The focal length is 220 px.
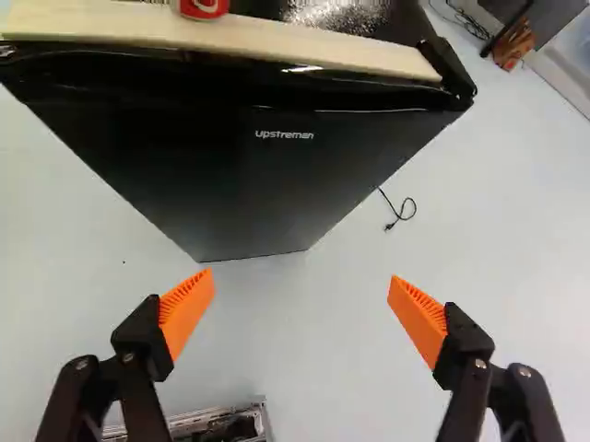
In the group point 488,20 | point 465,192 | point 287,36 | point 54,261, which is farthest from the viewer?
point 488,20

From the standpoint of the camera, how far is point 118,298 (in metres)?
0.76

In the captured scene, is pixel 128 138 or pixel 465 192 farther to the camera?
pixel 465 192

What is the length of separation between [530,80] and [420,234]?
263.8 cm

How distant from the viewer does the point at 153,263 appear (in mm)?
822

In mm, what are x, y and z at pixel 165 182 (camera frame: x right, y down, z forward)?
(-202, -71, 324)

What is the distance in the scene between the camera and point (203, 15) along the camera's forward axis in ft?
0.66

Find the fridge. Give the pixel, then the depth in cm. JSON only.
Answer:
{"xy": [240, 190], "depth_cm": 37.9}

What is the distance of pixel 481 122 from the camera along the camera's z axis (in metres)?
1.72

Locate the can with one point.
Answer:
[203,8]

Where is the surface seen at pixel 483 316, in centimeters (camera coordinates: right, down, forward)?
(94.0, 44.4, 114.0)

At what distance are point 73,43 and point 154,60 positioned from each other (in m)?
0.07

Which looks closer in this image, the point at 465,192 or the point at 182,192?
the point at 182,192

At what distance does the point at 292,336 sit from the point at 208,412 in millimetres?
353

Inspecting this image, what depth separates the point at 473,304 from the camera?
114.9 centimetres

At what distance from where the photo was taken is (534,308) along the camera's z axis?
123.8cm

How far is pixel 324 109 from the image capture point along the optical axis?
249 mm

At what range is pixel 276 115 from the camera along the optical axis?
0.792 ft

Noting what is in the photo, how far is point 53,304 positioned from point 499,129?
282.9 centimetres
